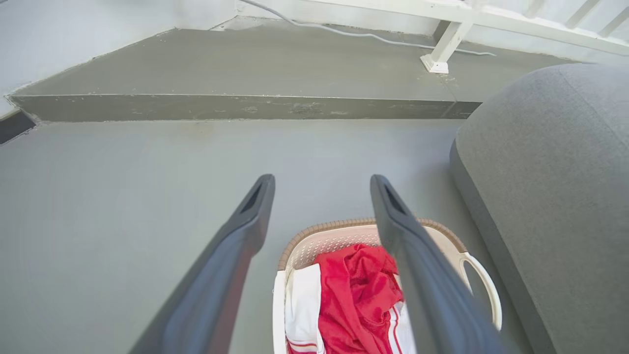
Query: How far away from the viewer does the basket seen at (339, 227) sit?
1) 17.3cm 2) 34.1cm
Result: 2) 34.1cm
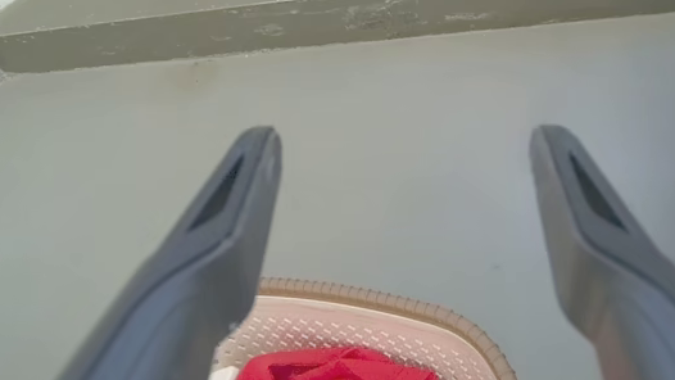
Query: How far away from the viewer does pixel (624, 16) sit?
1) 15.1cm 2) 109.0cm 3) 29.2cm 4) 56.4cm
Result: 4) 56.4cm
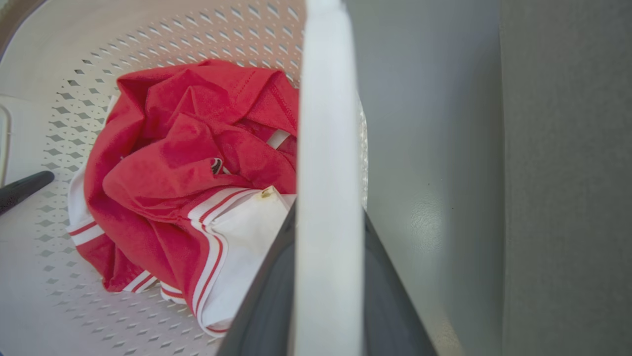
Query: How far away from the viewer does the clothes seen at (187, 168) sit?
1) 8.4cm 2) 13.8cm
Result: 2) 13.8cm
